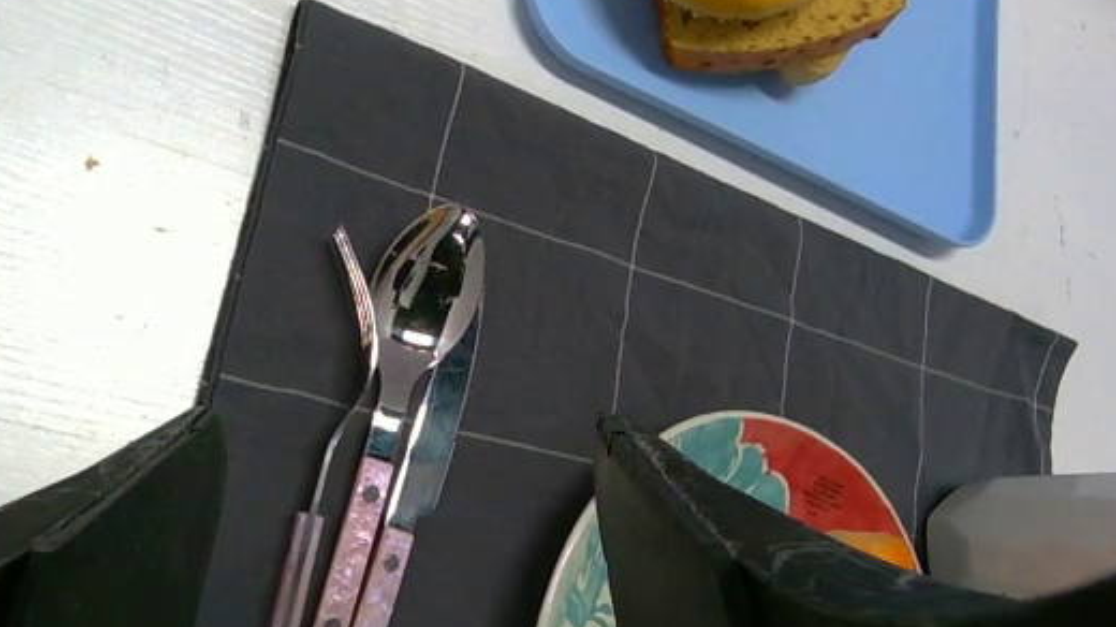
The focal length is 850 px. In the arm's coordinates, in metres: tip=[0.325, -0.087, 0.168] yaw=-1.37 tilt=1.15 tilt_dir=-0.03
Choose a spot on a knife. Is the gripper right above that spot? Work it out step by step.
Knife: pixel (417, 490)
Where the gripper would land: (214, 469)
Gap right in the picture ≈ 0.072 m
Gap up in the picture ≈ -0.006 m
Picture right, in the arm's axes = (cos(yaw), sin(yaw)) = (cos(-1.37), sin(-1.37)) = (0.199, -0.980)
Picture up, in the arm's axes = (-sin(yaw), cos(yaw)) = (0.980, 0.199)
Move = gap right × picture right + gap up × picture up = 0.072 × (0.199, -0.980) + (-0.006) × (0.980, 0.199) = (0.008, -0.072) m
Goal = tip + move = (0.325, -0.087) + (0.008, -0.072) = (0.333, -0.159) m
Length of the move = √(0.008² + (-0.072)²) = 0.072 m
Lined up (within 0.02 m)? 0.072 ≥ 0.02, so no
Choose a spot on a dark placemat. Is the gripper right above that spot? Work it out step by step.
Dark placemat: pixel (659, 297)
Where the gripper would land: (214, 469)
Gap right in the picture ≈ 0.189 m
Gap up in the picture ≈ 0.081 m
Picture right, in the arm's axes = (cos(yaw), sin(yaw)) = (cos(-1.37), sin(-1.37)) = (0.199, -0.980)
Picture up, in the arm's axes = (-sin(yaw), cos(yaw)) = (0.980, 0.199)
Move = gap right × picture right + gap up × picture up = 0.189 × (0.199, -0.980) + 0.081 × (0.980, 0.199) = (0.117, -0.169) m
Goal = tip + move = (0.325, -0.087) + (0.117, -0.169) = (0.442, -0.256) m
Length of the move = √(0.117² + (-0.169)²) = 0.206 m
Lined up (within 0.02 m)? 0.206 ≥ 0.02, so no
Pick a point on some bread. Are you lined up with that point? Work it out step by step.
Bread: pixel (865, 1)
Where the gripper would land: (214, 469)
Gap right in the picture ≈ 0.254 m
Gap up in the picture ≈ 0.208 m
Picture right, in the arm's axes = (cos(yaw), sin(yaw)) = (cos(-1.37), sin(-1.37)) = (0.199, -0.980)
Picture up, in the arm's axes = (-sin(yaw), cos(yaw)) = (0.980, 0.199)
Move = gap right × picture right + gap up × picture up = 0.254 × (0.199, -0.980) + 0.208 × (0.980, 0.199) = (0.254, -0.208) m
Goal = tip + move = (0.325, -0.087) + (0.254, -0.208) = (0.579, -0.295) m
Length of the move = √(0.254² + (-0.208)²) = 0.328 m
Lined up (within 0.02 m)? 0.328 ≥ 0.02, so no
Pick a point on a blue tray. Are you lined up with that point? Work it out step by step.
Blue tray: pixel (893, 134)
Where the gripper would land: (214, 469)
Gap right in the picture ≈ 0.350 m
Gap up in the picture ≈ 0.189 m
Picture right, in the arm's axes = (cos(yaw), sin(yaw)) = (cos(-1.37), sin(-1.37)) = (0.199, -0.980)
Picture up, in the arm's axes = (-sin(yaw), cos(yaw)) = (0.980, 0.199)
Move = gap right × picture right + gap up × picture up = 0.350 × (0.199, -0.980) + 0.189 × (0.980, 0.199) = (0.255, -0.305) m
Goal = tip + move = (0.325, -0.087) + (0.255, -0.305) = (0.580, -0.392) m
Length of the move = √(0.255² + (-0.305)²) = 0.398 m
Lined up (within 0.02 m)? 0.398 ≥ 0.02, so no
